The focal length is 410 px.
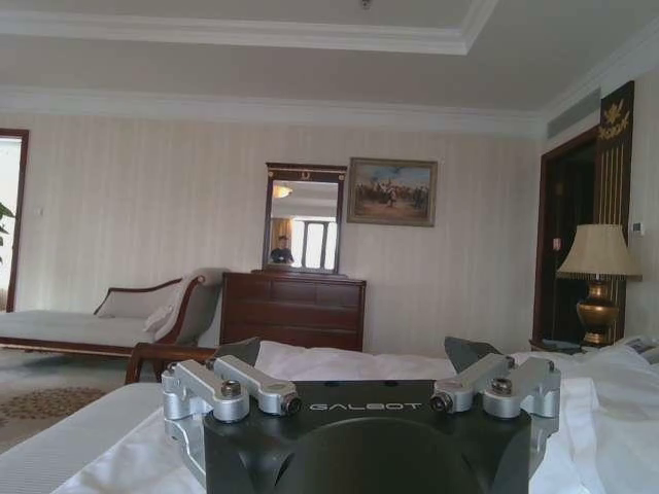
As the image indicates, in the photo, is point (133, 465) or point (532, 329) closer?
point (133, 465)

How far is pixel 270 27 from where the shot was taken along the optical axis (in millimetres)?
2749

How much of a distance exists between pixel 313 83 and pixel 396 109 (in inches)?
32.88

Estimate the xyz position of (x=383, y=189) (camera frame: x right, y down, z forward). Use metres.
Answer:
(0.478, -0.567, 3.682)

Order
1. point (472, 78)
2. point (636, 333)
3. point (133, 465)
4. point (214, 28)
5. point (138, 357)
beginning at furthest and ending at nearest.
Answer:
point (472, 78) > point (214, 28) > point (636, 333) > point (138, 357) > point (133, 465)

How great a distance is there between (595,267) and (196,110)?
3409 mm

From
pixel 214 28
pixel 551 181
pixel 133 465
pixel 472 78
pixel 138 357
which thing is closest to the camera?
pixel 133 465

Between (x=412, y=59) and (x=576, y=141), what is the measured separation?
1394 millimetres

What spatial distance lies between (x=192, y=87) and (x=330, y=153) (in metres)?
1.338

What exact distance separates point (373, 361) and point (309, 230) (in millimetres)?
2215

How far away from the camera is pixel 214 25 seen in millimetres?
2759

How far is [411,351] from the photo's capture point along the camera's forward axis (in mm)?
3619

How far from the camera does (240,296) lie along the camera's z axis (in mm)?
3221

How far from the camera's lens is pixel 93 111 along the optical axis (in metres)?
3.764

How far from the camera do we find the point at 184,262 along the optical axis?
12.141 ft

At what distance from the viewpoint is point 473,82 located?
10.416ft

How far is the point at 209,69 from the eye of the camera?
3187 mm

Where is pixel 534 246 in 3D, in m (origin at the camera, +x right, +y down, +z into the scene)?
(1.836, -0.054, 3.638)

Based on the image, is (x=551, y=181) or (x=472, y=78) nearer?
(x=472, y=78)

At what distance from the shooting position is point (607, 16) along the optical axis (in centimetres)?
229.9

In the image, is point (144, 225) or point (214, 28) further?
point (144, 225)

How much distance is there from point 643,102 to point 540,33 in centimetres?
73.8

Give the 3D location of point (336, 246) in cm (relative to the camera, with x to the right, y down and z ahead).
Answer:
(4.9, -5.4, 364.9)
